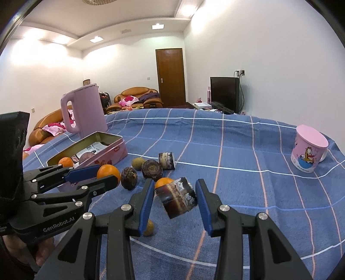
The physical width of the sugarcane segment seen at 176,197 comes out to 3.0 cm.
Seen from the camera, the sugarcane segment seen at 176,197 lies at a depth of 10.6 cm.
